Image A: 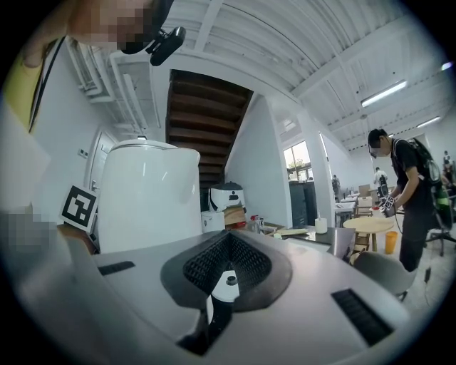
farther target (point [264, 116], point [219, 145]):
Point [219, 145]
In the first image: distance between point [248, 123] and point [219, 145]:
0.77 m
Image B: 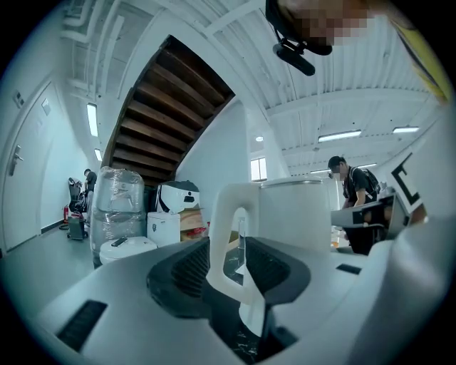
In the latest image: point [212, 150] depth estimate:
1.77 m
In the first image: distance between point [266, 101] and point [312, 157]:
1.22 m
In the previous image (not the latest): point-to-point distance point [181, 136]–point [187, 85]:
0.84 m
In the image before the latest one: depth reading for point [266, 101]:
1.42 m
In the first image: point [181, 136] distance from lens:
1.76 m
